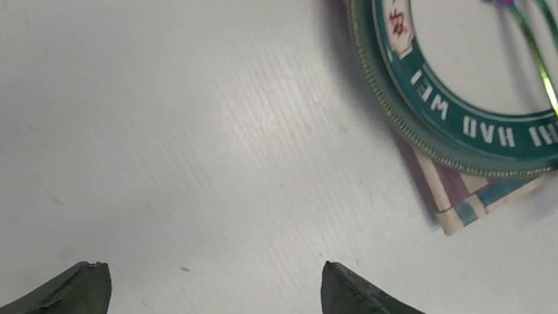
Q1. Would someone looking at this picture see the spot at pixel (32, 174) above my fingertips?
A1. yes

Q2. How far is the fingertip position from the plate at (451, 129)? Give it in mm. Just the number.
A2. 196

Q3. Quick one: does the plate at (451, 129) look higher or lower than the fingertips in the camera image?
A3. higher

